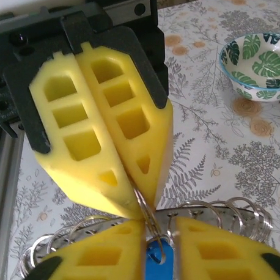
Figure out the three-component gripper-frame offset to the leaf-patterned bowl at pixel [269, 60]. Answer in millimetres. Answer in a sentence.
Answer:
You'd move 167 mm right, 27 mm up and 298 mm forward.
